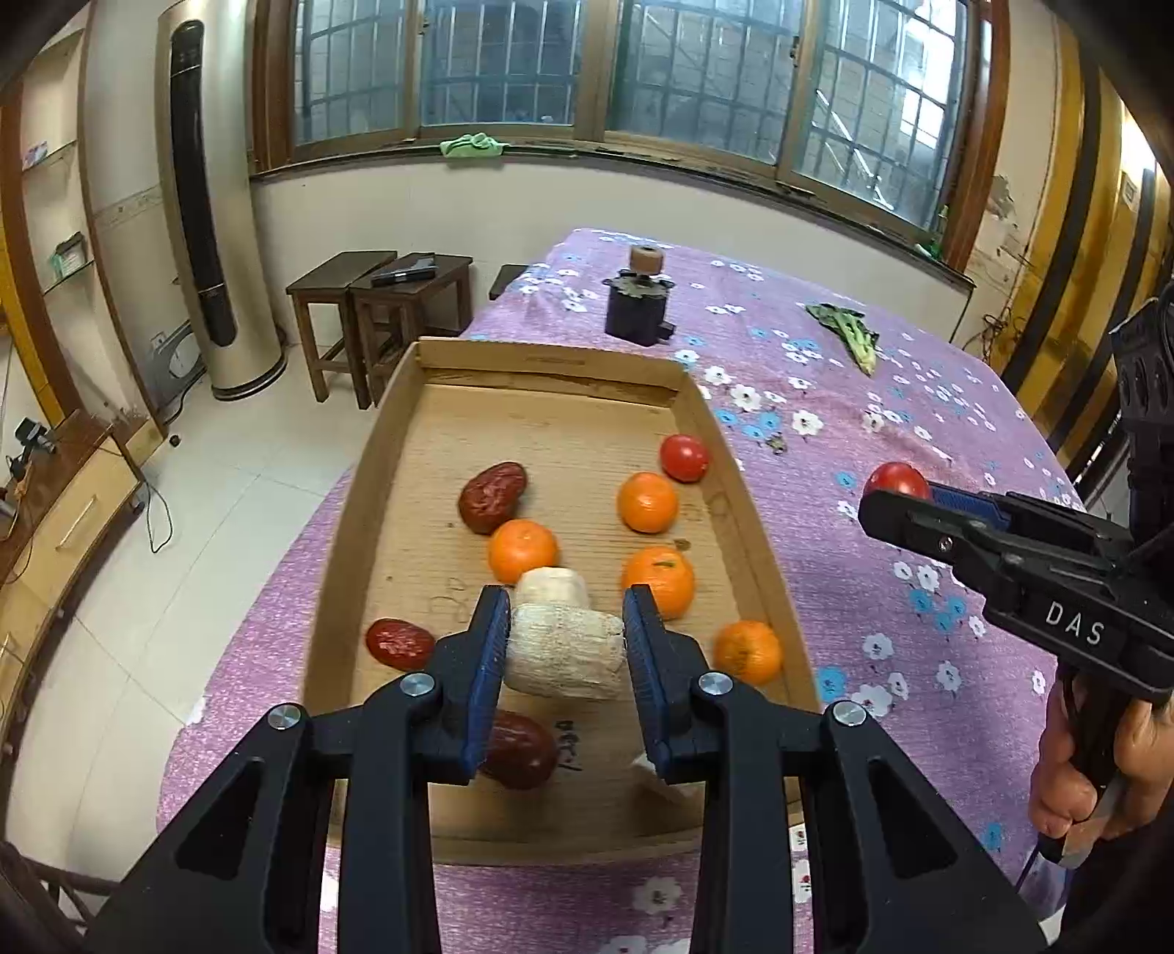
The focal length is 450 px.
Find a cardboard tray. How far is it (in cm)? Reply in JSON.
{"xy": [547, 364], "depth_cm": 31.8}
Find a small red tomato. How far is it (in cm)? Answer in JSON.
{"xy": [684, 457], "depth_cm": 27.4}
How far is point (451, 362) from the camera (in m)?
0.310
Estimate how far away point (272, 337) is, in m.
1.551
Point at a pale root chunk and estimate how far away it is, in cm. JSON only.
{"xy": [563, 652], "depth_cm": 10.4}
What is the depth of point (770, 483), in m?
0.301
